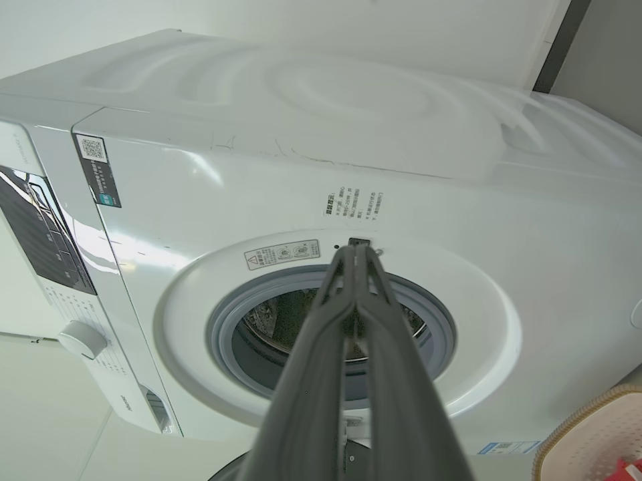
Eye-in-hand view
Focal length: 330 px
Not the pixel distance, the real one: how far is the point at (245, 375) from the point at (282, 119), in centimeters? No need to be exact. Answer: 38 cm
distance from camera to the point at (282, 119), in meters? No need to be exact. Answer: 0.33 m
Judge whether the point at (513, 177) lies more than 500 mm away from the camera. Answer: no
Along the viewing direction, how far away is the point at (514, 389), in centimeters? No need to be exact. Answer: 48 cm
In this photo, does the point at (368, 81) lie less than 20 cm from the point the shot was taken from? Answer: no
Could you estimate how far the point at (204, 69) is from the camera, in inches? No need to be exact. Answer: 17 in
